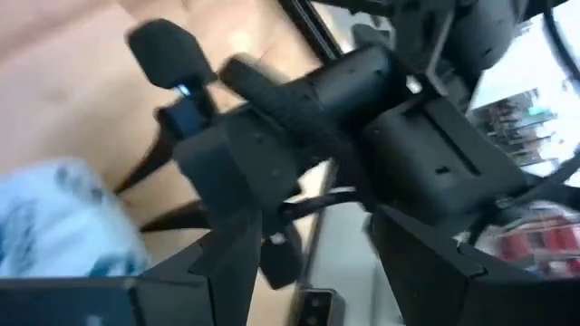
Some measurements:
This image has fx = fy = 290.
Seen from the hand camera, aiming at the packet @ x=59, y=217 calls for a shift down.
